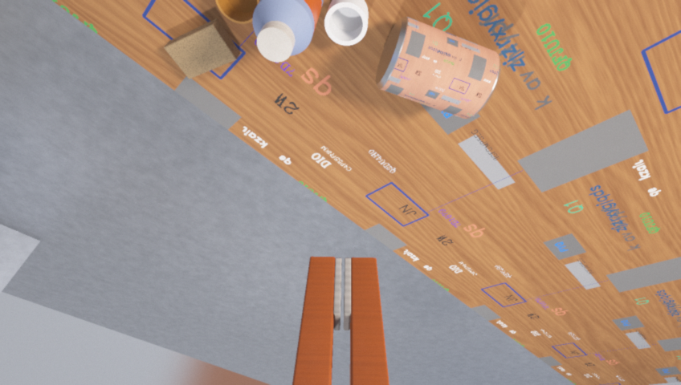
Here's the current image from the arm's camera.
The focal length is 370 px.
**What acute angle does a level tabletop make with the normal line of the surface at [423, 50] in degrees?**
approx. 45 deg

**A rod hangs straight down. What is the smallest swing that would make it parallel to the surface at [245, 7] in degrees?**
approx. 89 deg

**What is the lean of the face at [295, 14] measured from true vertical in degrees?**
approx. 33 deg

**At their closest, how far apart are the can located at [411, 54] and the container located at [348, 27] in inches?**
approx. 1 inch

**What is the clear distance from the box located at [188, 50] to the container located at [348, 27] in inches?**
approx. 5 inches

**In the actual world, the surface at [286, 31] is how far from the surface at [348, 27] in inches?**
approx. 5 inches

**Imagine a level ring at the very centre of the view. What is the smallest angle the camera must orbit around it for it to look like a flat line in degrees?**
approx. 41 deg

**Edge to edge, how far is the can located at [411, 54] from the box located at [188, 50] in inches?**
approx. 6 inches

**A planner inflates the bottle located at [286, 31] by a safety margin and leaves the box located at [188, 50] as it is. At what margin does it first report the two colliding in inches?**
approx. 3 inches

